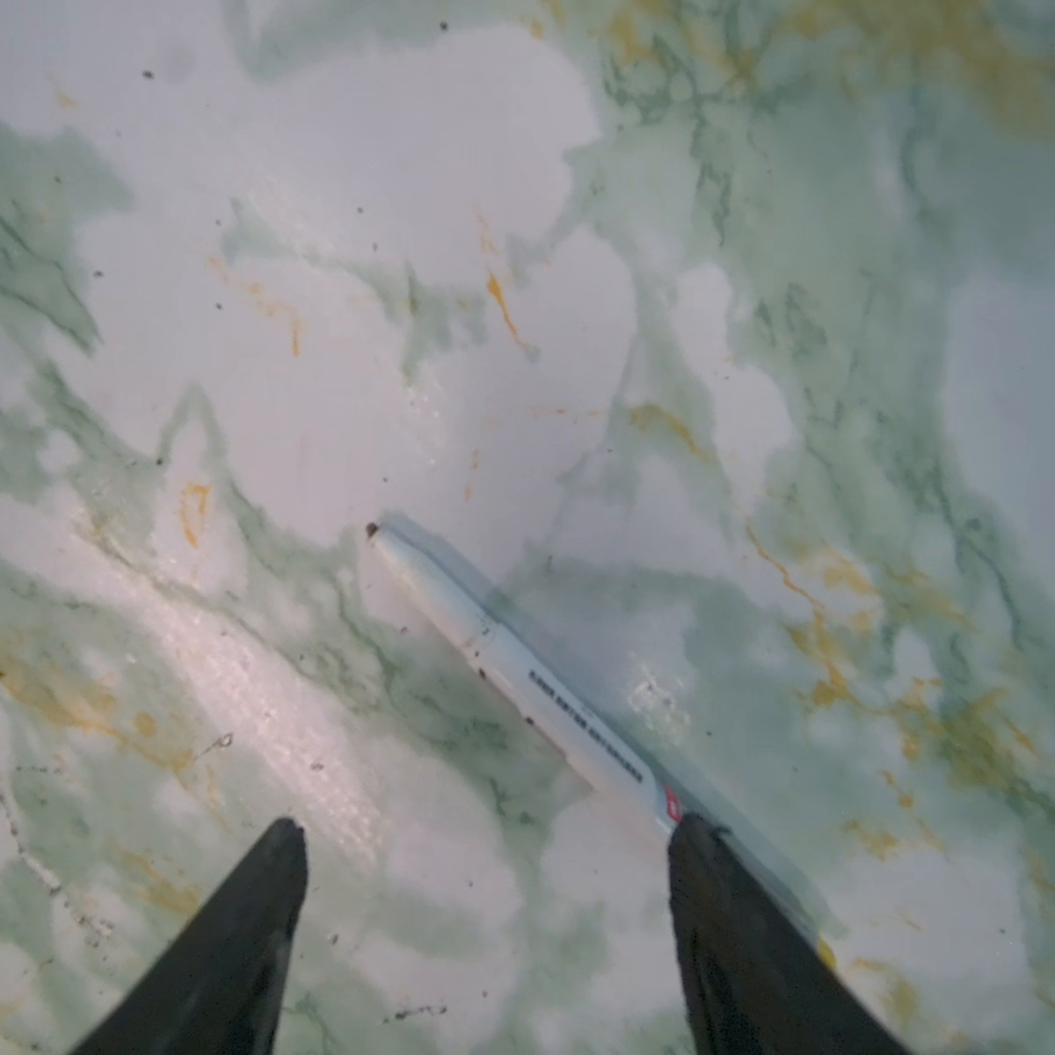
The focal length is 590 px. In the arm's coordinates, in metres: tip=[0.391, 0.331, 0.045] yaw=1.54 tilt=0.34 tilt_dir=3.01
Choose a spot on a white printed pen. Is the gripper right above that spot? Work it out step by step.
White printed pen: pixel (514, 675)
Going straight down, the gripper lands at: (467, 750)
Error right in the image ≈ 0.010 m
Error up in the image ≈ 0.016 m
Image right, in the arm's axes = (cos(yaw), sin(yaw)) = (cos(1.54), sin(1.54)) = (0.031, 1.000)
Image up, in the arm's axes = (-sin(yaw), cos(yaw)) = (-1.000, 0.031)
Move = error right × image right + error up × image up = 0.010 × (0.031, 1.000) + 0.016 × (-1.000, 0.031) = (-0.016, 0.010) m
Target = tip + move = (0.391, 0.331) + (-0.016, 0.010) = (0.375, 0.341) m
Length of the move = √((-0.016)² + 0.010²) = 0.019 m
Lined up (within 0.02 m)? 0.019 < 0.02, so yes
